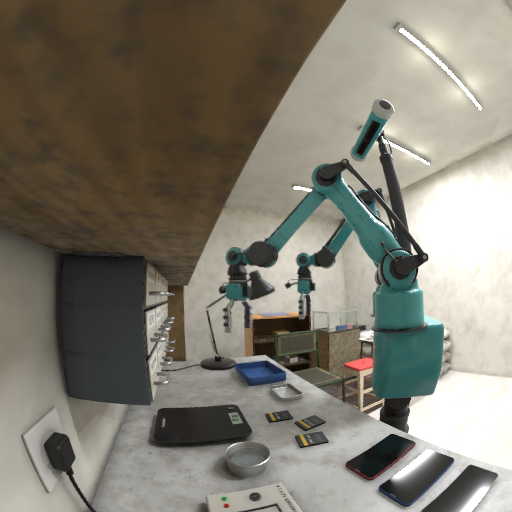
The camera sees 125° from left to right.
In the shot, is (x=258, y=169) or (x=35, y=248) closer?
(x=35, y=248)

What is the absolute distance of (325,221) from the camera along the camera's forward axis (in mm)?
4439

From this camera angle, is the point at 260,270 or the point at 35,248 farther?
the point at 260,270

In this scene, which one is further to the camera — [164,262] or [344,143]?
[344,143]

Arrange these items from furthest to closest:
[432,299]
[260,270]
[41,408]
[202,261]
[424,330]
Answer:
[260,270] > [202,261] > [432,299] > [424,330] > [41,408]

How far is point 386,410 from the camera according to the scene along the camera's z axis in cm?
63.9

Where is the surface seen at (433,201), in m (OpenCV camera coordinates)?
(2.371, -0.728, 2.448)

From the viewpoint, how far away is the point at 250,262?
2.560 feet

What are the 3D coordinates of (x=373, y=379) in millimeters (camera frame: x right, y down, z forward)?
(398, 418, 649)

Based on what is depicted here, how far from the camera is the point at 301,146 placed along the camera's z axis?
2179 mm

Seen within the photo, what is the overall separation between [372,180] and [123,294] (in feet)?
10.793

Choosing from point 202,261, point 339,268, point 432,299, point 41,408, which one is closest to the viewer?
point 41,408

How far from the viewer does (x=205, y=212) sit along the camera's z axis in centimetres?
13.8

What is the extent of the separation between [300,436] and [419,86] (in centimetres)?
219.2

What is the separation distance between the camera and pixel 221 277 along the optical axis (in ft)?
11.962

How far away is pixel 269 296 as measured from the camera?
383.4 centimetres

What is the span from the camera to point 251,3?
2.5 centimetres

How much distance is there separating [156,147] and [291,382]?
0.869m

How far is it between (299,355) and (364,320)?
1.764 m

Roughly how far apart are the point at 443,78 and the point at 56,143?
2.179 m

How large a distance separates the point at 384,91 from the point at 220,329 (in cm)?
361.2

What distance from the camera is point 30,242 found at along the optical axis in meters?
0.170

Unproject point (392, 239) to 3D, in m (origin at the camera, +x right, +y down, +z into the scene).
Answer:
(0.384, -0.046, 0.582)
